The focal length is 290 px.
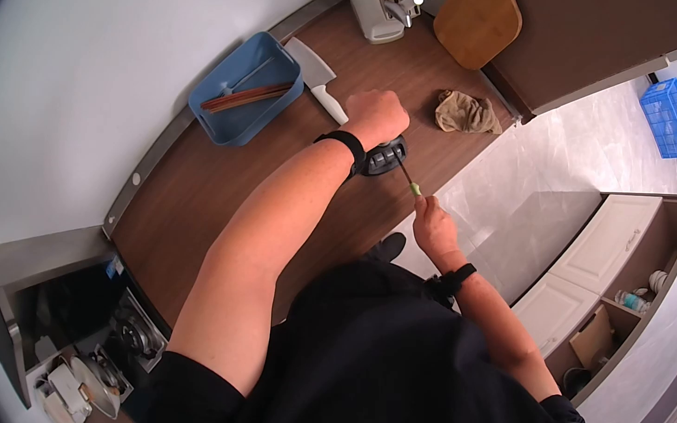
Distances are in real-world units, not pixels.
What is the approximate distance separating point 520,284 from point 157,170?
1.75m

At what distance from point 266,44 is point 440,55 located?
1.399 ft

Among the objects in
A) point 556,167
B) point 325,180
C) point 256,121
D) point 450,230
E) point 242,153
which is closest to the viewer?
point 325,180

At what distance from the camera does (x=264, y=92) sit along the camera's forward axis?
61.3 cm

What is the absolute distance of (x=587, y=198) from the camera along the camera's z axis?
4.249ft

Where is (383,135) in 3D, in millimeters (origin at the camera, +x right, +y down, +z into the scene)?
(62, -107, 391)

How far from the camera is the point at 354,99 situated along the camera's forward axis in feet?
1.40

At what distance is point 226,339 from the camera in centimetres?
19.6

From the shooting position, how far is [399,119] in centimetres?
40.8

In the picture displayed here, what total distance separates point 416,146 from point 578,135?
4.885 ft

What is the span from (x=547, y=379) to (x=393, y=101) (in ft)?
1.54

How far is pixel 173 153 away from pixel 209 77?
0.22 m

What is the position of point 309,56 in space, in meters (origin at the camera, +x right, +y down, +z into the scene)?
(-0.081, -0.369, 0.617)

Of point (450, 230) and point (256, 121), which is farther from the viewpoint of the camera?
point (256, 121)

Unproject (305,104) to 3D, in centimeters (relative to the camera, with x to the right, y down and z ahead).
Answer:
(-8.2, -24.8, 63.2)

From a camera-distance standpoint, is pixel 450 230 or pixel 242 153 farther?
pixel 242 153

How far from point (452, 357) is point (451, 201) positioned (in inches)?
47.47

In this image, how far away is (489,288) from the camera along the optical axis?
417 mm

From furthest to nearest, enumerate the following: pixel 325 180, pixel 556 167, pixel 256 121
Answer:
pixel 556 167, pixel 256 121, pixel 325 180

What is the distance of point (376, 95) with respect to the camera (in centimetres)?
41.6

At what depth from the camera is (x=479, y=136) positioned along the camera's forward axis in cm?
60.6

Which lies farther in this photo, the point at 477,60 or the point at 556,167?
the point at 556,167

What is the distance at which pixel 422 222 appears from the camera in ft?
1.66
